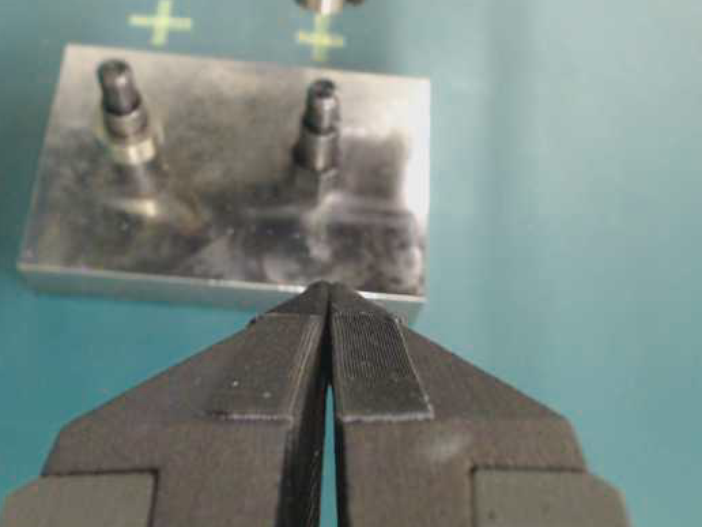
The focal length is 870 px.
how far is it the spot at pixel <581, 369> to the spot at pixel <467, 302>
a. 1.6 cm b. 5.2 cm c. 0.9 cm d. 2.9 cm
b

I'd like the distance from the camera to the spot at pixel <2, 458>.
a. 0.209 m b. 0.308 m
b

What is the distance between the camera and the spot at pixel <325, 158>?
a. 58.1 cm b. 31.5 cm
b

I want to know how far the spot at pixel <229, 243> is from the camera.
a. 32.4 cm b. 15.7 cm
a

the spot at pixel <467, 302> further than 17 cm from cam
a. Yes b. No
a

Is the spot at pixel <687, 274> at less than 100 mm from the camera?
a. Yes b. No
b

